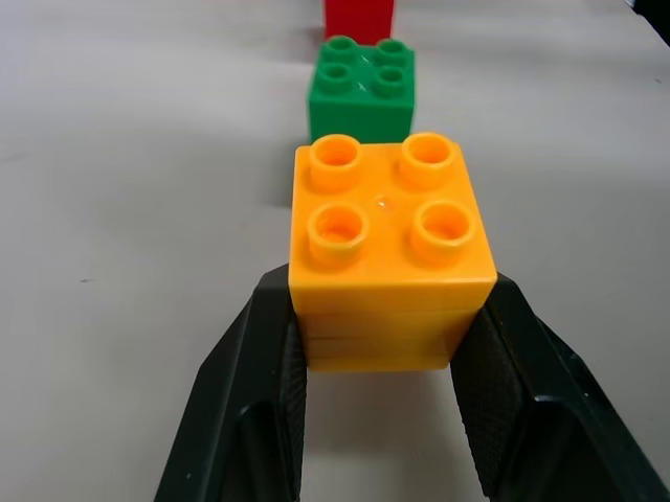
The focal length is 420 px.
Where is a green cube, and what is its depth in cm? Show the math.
Location: (361, 91)
Edges: (310, 88), (414, 92)
Apparent size = sqrt((414 - 310)^2 + (92 - 88)^2) = 104 px
True size: about 3.1 cm
Depth = focal length * true size / apparent size = 420 * 3.1 / 104 = 12.5 cm
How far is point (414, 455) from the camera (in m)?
0.08
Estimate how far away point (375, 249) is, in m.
0.07
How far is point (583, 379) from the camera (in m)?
0.06
